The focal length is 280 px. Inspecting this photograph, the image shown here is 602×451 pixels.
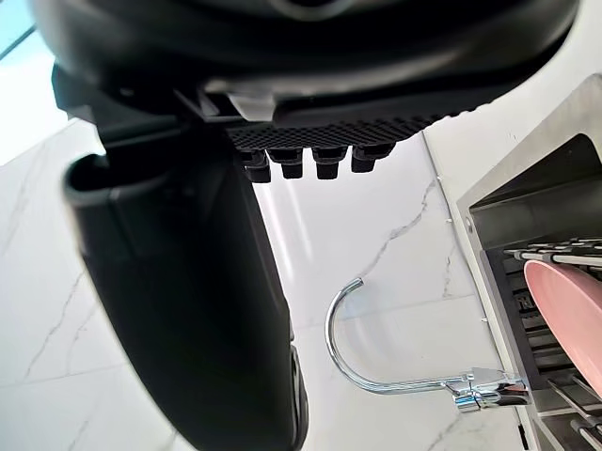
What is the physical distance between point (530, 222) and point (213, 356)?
1.633 feet

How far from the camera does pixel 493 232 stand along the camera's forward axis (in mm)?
437

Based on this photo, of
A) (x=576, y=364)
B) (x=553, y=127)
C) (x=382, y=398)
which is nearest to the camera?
(x=553, y=127)

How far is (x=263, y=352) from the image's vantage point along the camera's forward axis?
0.068m

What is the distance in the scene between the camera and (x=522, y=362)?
1.351ft

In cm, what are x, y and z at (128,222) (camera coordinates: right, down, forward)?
(-3.1, -0.1, 4.8)

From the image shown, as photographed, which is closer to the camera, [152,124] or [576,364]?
[152,124]

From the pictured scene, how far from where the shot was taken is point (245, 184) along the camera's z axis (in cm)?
6.8

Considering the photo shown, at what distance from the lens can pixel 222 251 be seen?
5.7 centimetres

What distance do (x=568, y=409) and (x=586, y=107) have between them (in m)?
0.444

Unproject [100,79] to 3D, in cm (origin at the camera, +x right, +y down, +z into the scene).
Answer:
(-3.5, -2.6, 4.8)

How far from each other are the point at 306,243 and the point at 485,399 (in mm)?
455

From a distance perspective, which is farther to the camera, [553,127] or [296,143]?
[553,127]

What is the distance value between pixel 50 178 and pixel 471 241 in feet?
4.039

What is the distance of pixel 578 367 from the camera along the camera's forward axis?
0.334 m

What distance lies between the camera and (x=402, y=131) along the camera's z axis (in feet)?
0.248

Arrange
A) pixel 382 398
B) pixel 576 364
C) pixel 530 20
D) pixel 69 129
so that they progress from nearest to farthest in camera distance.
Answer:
pixel 530 20, pixel 576 364, pixel 382 398, pixel 69 129

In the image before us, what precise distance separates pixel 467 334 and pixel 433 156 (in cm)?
38.1

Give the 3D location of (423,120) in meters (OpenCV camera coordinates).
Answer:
(0.028, -0.026, 0.069)

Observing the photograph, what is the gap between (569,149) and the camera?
0.626 ft

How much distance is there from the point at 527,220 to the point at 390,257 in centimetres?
27.6

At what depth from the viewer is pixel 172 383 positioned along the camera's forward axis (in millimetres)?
60

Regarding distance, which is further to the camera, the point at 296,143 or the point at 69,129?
the point at 69,129
